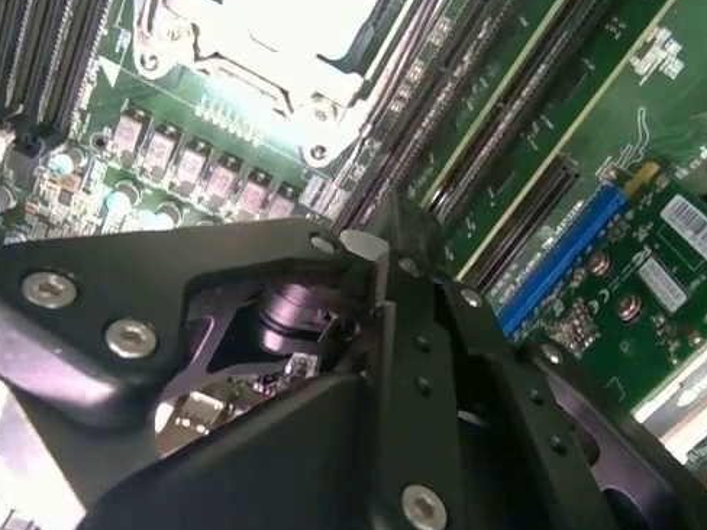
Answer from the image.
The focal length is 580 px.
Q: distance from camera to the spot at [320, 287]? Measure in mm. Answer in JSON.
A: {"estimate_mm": 116}
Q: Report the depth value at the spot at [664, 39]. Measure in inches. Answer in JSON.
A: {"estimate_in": 6.2}
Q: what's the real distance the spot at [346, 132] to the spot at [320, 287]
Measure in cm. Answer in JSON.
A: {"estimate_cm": 7.4}
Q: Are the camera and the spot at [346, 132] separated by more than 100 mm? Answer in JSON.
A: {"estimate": true}
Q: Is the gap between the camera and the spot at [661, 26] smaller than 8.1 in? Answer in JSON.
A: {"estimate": true}
